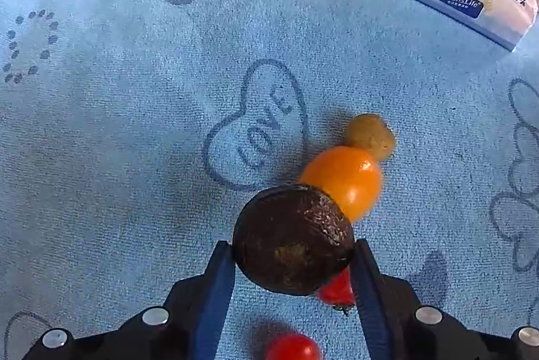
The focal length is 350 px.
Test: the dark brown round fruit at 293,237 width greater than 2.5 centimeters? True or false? True
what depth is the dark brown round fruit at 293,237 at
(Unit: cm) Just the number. 11.0
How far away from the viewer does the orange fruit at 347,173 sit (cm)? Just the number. 16.0
